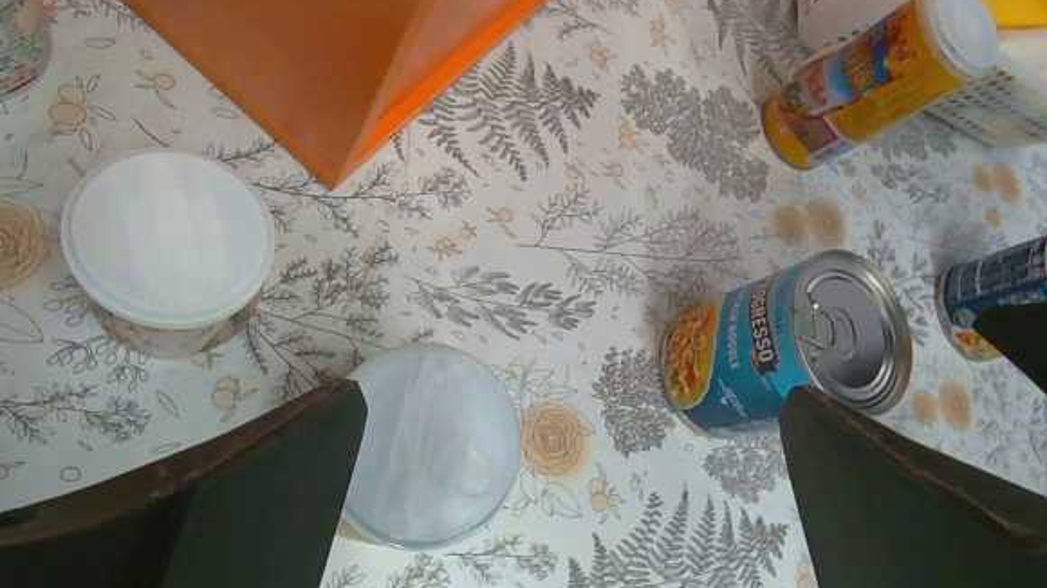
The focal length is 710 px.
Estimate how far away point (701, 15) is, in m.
0.52
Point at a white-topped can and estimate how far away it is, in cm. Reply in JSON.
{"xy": [166, 235], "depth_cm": 24.1}
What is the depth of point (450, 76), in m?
0.39
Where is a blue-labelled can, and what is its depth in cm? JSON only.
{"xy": [820, 323], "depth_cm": 34.3}
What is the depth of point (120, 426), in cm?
28.3
